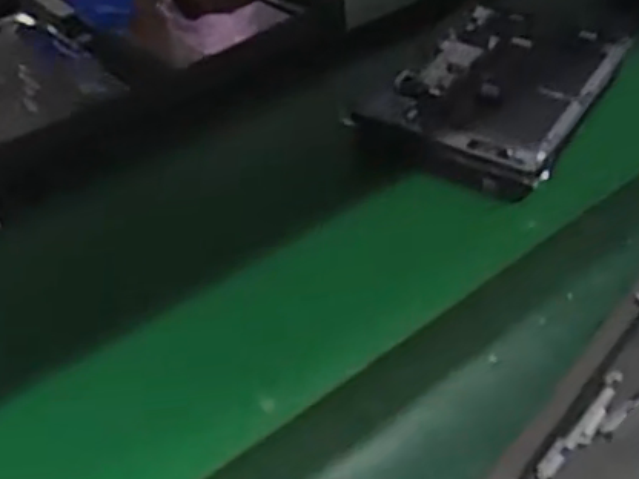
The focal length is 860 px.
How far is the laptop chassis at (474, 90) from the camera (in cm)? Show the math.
Endpoints: (381, 86), (548, 179)
Actual size ≈ 17.1 cm
Size in the image = √((548 - 381)² + (179 - 86)²) = 191 px
Depth = focal length × actual size / size in the image = 860 × 17.1 / 191 = 77.0 cm
